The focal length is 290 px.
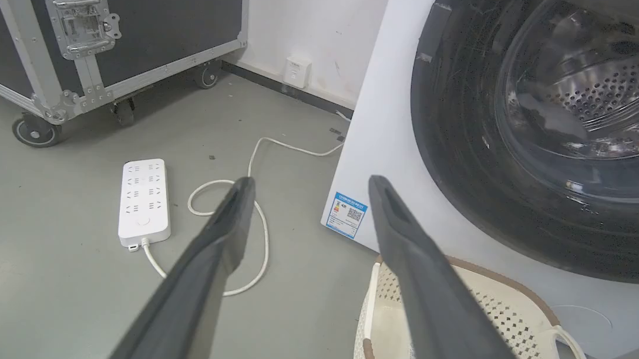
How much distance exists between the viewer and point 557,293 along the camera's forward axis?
0.489 meters

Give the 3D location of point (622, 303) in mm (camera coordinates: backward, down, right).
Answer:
(-446, 199, 483)

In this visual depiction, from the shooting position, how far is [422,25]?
349 millimetres

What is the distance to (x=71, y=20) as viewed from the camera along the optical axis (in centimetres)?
52.6

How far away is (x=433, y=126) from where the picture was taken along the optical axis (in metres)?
0.389

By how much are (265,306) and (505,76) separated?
20.69 inches

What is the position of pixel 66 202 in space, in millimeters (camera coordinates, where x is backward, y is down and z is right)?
(-617, 53, -566)

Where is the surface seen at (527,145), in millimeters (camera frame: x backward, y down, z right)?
(-413, -49, 300)

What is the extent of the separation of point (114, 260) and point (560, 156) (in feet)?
2.655

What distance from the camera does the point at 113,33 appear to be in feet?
1.910

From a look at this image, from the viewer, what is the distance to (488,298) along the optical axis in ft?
1.669

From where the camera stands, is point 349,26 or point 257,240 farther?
point 349,26

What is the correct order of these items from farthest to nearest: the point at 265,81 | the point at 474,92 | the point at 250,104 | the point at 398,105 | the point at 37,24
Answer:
the point at 265,81 > the point at 250,104 > the point at 37,24 > the point at 398,105 > the point at 474,92

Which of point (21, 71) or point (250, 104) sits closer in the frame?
point (21, 71)

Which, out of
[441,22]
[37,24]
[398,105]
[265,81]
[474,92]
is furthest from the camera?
[265,81]

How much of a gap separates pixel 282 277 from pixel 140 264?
0.897ft

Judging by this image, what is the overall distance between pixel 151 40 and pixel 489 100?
0.795 m

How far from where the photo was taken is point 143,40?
70.0 centimetres

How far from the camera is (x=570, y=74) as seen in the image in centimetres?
58.6

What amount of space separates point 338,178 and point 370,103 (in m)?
0.168

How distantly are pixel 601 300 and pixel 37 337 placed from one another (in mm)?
904

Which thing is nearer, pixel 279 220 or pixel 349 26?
pixel 279 220

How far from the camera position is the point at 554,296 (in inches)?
19.50
